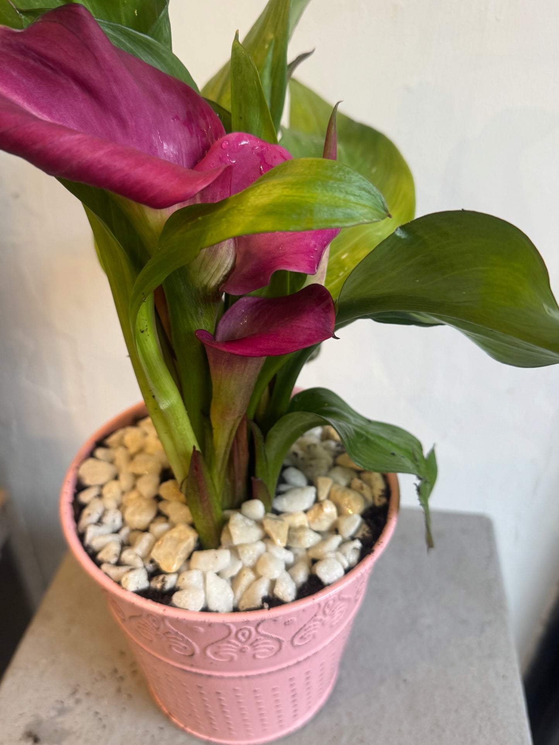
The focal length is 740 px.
depth at the pot rim	12.2 inches
estimated 3D distance, the magenta calla lily flower @ x=262, y=244 to the pot rim @ x=173, y=610	6.2 inches
the surface at x=235, y=323 farther than the surface at x=43, y=66 by	2.3 inches
depth reading for the magenta calla lily flower @ x=262, y=244	10.1 inches
the surface at x=237, y=589 depth (from camera)	13.0 inches
